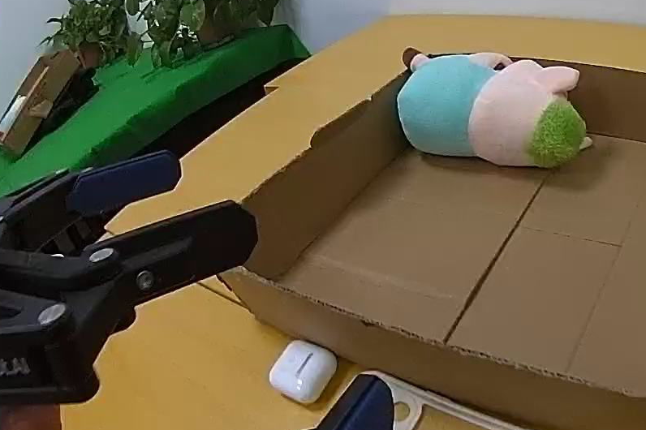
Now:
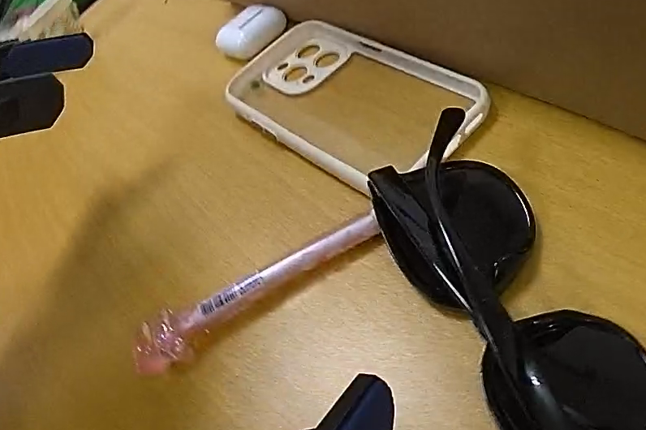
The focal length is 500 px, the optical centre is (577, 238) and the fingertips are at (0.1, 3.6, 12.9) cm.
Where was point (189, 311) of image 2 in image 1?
out of view
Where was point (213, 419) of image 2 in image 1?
out of view
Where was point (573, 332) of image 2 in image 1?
out of view
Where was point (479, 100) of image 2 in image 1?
out of view
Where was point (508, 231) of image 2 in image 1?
out of view
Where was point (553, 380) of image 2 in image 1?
out of view
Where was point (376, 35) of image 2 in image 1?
[437, 388]
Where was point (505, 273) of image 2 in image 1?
out of view
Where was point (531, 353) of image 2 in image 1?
out of view
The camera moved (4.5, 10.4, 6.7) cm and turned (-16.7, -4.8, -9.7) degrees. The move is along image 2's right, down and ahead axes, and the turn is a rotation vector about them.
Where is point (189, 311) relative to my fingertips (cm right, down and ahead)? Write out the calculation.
Same point in image 1: out of view, so can't triangulate
Depth ≈ 15.0 cm
Right of the camera ≈ -15.1 cm
Down from the camera ≈ 2.9 cm
From the fingertips = (right, down, depth) − fingertips = (-15.1, 2.9, 15.0) − (0.1, 3.6, 12.9) = (-15.2, -0.7, 2.1) cm
Between the fingers? no
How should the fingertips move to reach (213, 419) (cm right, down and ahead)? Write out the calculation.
Same point in image 1: out of view, so can't triangulate
Depth ≈ 14.0 cm
Right of the camera ≈ -13.5 cm
Down from the camera ≈ 6.7 cm
From the fingertips = (right, down, depth) − fingertips = (-13.5, 6.7, 14.0) − (0.1, 3.6, 12.9) = (-13.6, 3.1, 1.1) cm
Between the fingers? no
